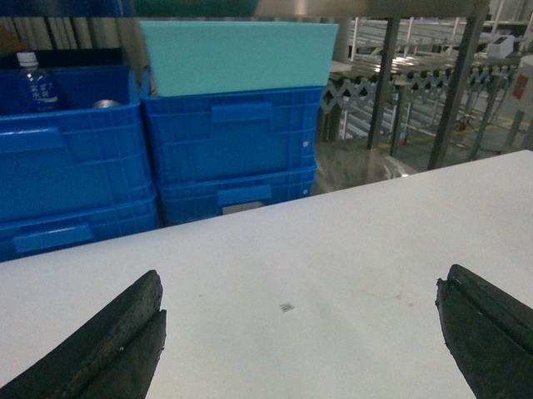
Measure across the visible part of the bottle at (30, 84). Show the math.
Real size ≈ 6.3 cm
Endpoints: (20, 91), (48, 75)
Size in pixels = √((48 − 20)² + (91 − 75)²) = 32 px
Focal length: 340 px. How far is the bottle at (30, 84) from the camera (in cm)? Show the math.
Depth = focal length × real size ÷ size in pixels = 340 × 6.3 ÷ 32 = 66.9 cm
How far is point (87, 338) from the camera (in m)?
0.071
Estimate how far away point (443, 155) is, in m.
1.206
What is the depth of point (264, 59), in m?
0.540
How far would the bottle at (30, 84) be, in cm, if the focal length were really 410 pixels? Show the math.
Depth = focal length × real size ÷ size in pixels = 410 × 6.3 ÷ 32 = 80.7 cm
